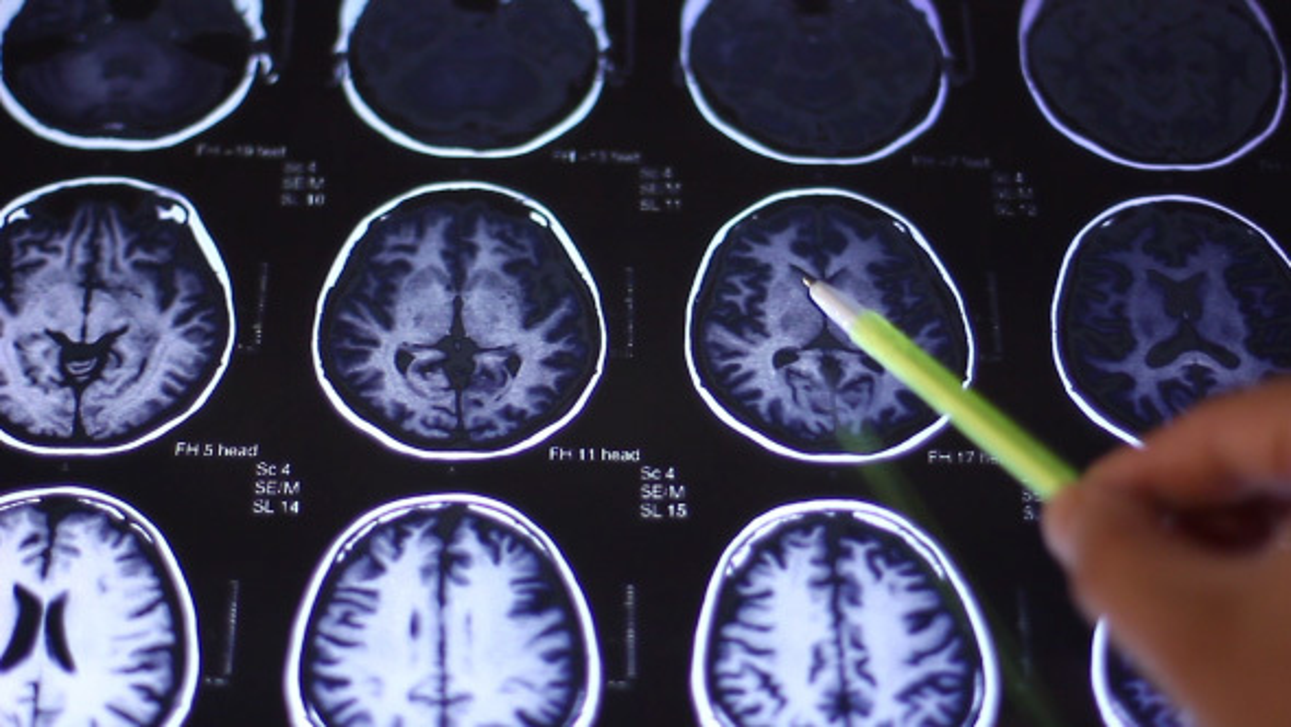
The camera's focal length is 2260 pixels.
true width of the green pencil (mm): 8
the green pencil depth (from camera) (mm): 444
